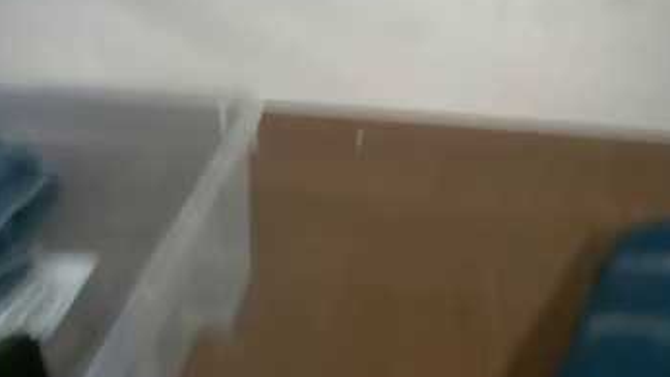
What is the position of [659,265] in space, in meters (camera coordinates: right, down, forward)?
(0.197, 0.047, 0.382)

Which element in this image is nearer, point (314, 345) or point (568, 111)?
point (314, 345)

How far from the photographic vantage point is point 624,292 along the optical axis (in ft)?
1.21

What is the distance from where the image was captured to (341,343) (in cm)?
41.7

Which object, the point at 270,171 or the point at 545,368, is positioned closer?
the point at 545,368

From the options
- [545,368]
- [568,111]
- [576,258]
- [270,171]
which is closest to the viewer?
[545,368]

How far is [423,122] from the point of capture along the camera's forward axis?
647 mm

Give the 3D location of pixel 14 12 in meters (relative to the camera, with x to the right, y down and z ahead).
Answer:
(-0.359, -0.198, 0.694)

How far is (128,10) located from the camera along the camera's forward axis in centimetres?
66.4

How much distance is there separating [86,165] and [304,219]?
17.9 centimetres

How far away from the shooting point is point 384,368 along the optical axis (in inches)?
15.69

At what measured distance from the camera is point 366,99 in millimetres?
666

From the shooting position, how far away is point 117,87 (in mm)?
722

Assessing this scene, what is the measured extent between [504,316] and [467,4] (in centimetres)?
30.4

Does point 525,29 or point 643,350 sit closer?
point 643,350

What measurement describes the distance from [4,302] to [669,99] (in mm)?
586

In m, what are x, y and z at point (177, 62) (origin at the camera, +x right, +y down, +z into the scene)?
(-0.174, -0.139, 0.688)

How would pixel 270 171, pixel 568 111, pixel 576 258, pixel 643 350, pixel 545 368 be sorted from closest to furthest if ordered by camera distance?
pixel 643 350 → pixel 545 368 → pixel 576 258 → pixel 270 171 → pixel 568 111

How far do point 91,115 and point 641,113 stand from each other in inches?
19.99

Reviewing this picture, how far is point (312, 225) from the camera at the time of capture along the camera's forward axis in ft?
1.69

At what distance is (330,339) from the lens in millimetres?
419

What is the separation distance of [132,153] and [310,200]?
0.15m
